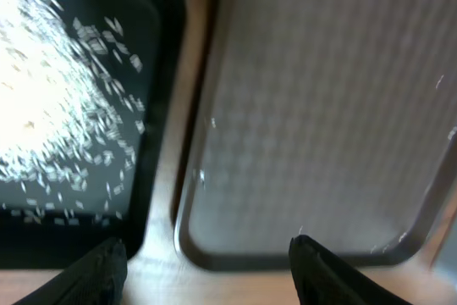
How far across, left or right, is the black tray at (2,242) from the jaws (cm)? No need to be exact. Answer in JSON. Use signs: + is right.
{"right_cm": -14}
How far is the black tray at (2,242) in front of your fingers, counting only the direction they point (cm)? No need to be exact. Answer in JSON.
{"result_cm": 7}
